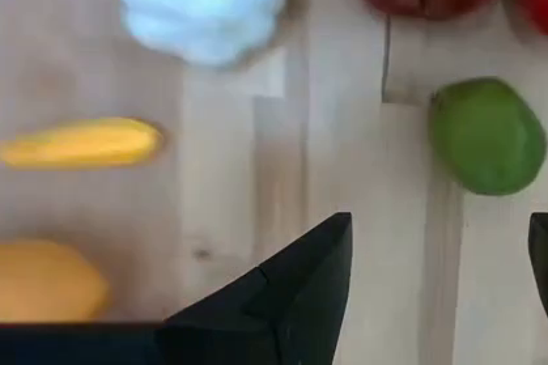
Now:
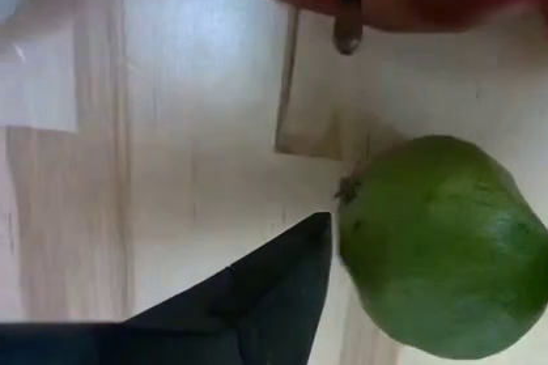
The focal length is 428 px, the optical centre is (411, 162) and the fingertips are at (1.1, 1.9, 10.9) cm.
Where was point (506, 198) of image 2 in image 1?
[510, 97]
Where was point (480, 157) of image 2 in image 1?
[495, 84]
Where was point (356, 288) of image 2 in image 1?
[436, 155]
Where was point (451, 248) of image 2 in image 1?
[484, 119]
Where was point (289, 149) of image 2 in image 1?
[390, 100]
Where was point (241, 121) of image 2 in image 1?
[363, 88]
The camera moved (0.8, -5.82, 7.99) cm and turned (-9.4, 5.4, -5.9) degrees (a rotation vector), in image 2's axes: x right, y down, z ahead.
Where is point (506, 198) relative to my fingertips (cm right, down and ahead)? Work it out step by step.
Match in image 1: (510, 97)
Lens distortion: small
Corrected for the turn = (510, 97) rotated by (9.4, -5.4, 5.9) degrees = (481, 33)
Shift in y = 33 - 198 = -165 px
Pixels from centre = 33 - 162 = -129 px
Depth = (focal length * move down - pixels from centre * move ahead) / shift = (428 * (-5.82) - (-129) * 7.99) / (-165) = (-2490.96 - (-1030.71)) / (-165) = -1460.25 / (-165) = 8.8 cm
Right of the camera = (x - centre x) * depth / focal length = (506 - 411) * 8.8 / 428 = 2.0 cm
Down from the camera = (y - centre y) * depth / focal length = (198 - 162) * 8.8 / 428 = 0.7 cm
From the fingertips = (right, down, depth) - fingertips = (2.0, 0.7, 8.8) - (1.1, 1.9, 10.9) = (0.9, -1.2, -2.1) cm
Between the fingers? maybe
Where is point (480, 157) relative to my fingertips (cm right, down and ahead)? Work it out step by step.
Match in image 1: (495, 84)
Lens distortion: small
Corrected for the turn = (495, 84) rotated by (9.4, -5.4, 5.9) degrees = (468, 18)
Shift in y = 18 - 157 = -139 px
Pixels from centre = 18 - 162 = -144 px
Depth = (focal length * move down - pixels from centre * move ahead) / shift = (428 * (-5.82) - (-144) * 7.99) / (-139) = (-2490.96 - (-1150.56)) / (-139) = -1340.4 / (-139) = 9.6 cm
Right of the camera = (x - centre x) * depth / focal length = (480 - 411) * 9.6 / 428 = 1.5 cm
Down from the camera = (y - centre y) * depth / focal length = (157 - 162) * 9.6 / 428 = -0.1 cm
From the fingertips = (right, down, depth) - fingertips = (1.5, -0.1, 9.6) - (1.1, 1.9, 10.9) = (0.4, -2.0, -1.3) cm
Between the fingers? no
